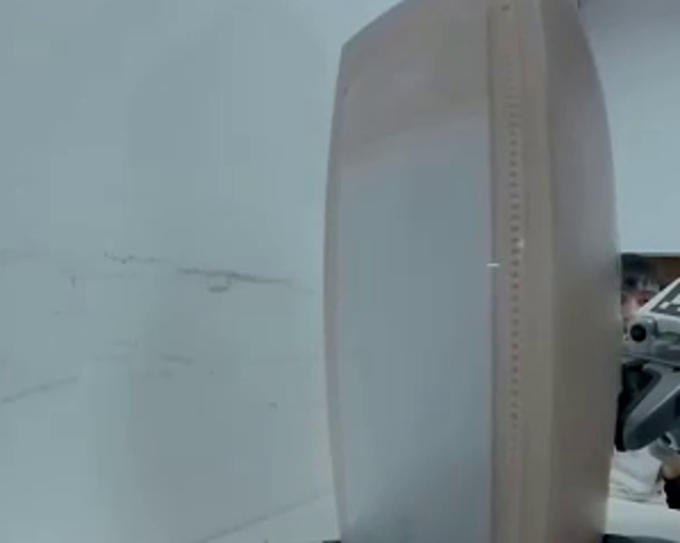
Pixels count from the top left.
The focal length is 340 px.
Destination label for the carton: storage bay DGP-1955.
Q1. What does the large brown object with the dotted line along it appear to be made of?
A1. It appears to be made of cardboard.

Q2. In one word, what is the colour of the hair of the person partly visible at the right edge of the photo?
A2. Black

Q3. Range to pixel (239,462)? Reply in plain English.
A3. The range from the camera to pixel (239,462) is 14.7 inches.

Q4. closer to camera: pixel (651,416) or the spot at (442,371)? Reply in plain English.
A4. When pixel (651,416) and the spot at (442,371) are compared by distance to the camera, the closer is the spot at (442,371).

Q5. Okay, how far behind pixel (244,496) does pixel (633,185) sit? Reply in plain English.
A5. The range offset of pixel (633,185) beyond pixel (244,496) is 34.1 inches.

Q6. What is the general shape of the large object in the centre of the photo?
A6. Rectangular, box-like

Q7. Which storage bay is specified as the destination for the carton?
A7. Storage bay DGP-1955

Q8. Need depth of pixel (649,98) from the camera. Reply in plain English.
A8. The camera is separated from pixel (649,98) by 49.4 inches.

